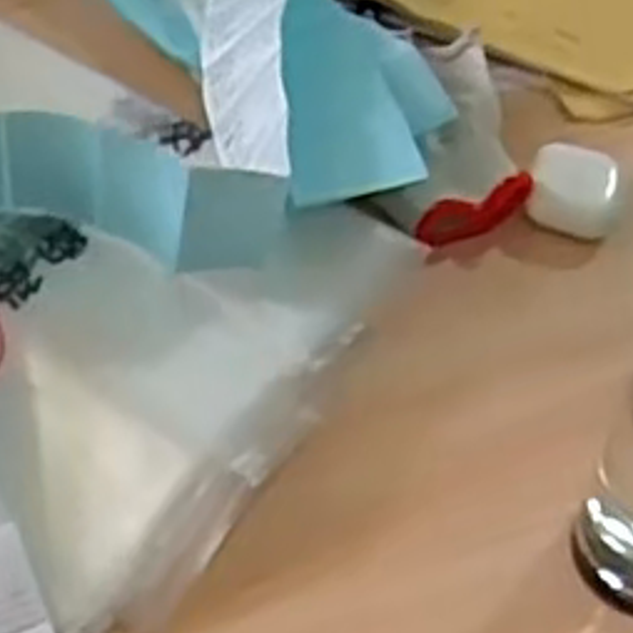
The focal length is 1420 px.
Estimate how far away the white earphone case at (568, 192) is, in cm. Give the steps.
Endpoints: (575, 144), (575, 239)
Actual size: about 4.7 cm
Apparent size = 239 - 144 = 95 px
Distance = focal length * actual size / apparent size = 1420 * 4.7 / 95 = 70.3 cm
